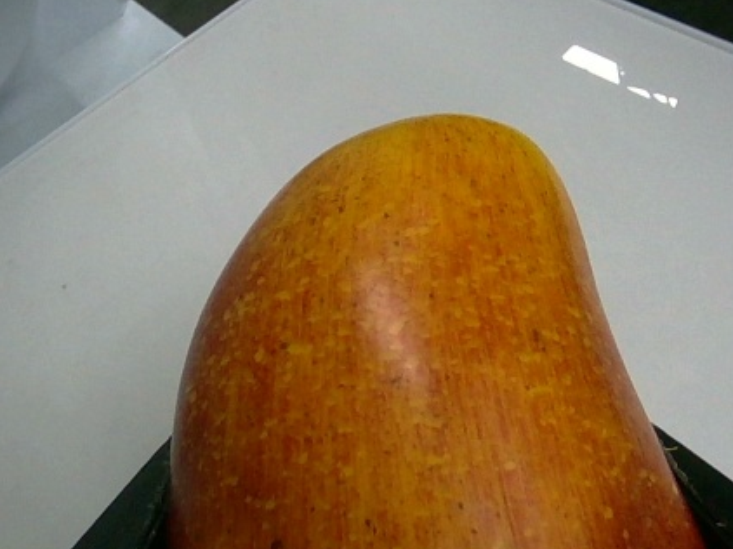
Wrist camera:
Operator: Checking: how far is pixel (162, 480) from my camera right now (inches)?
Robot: Around 3 inches
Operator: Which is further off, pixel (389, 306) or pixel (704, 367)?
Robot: Pixel (704, 367)
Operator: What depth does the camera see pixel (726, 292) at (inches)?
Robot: Around 7 inches
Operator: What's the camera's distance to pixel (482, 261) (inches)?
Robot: Around 3 inches
